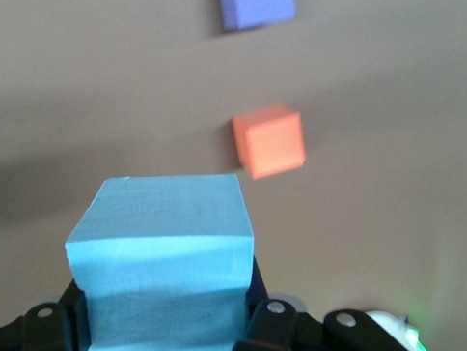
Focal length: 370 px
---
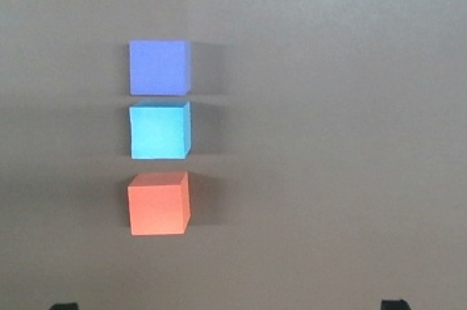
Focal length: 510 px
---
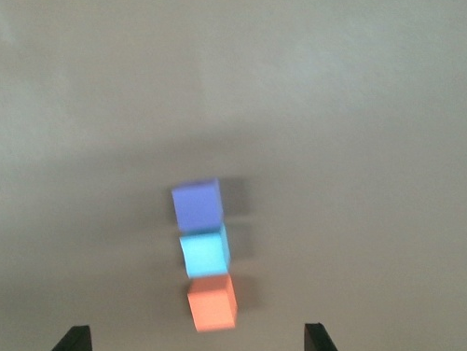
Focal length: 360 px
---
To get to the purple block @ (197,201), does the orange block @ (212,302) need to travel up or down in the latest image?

Up.

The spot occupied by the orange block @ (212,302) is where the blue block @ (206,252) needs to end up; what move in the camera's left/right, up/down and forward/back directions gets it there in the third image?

Right: 0 in, then down: 3 in, then forward: 0 in.

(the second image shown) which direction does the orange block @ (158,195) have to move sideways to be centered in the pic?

Right.

